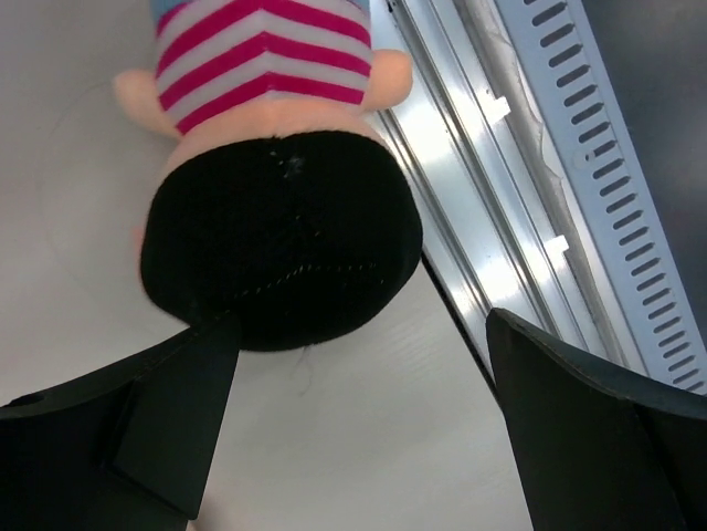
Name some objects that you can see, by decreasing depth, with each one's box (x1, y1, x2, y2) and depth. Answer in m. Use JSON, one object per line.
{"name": "perforated grey metal strip", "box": [496, 0, 707, 394], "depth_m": 0.220}
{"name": "plush doll", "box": [115, 0, 422, 351], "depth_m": 0.149}

